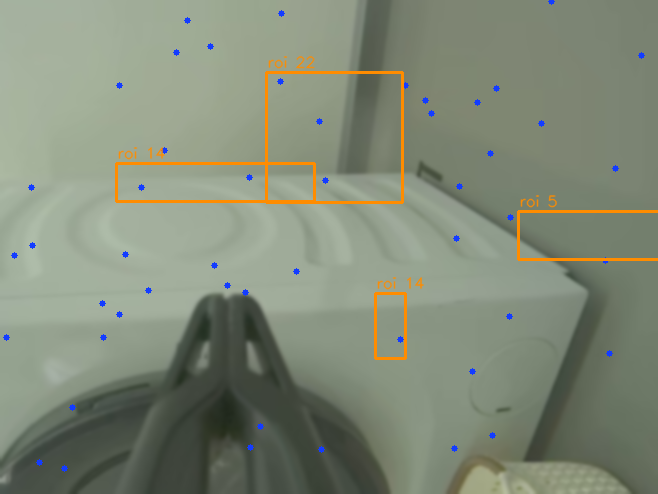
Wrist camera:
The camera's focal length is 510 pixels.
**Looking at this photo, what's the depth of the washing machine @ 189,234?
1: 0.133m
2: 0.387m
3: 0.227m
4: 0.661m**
4

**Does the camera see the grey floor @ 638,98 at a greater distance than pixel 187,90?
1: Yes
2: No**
2

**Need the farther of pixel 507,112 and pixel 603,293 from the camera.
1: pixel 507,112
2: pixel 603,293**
1

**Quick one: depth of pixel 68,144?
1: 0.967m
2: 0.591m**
1

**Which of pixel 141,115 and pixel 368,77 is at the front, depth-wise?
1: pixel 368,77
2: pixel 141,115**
2

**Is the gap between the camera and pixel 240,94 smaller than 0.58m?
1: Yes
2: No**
2

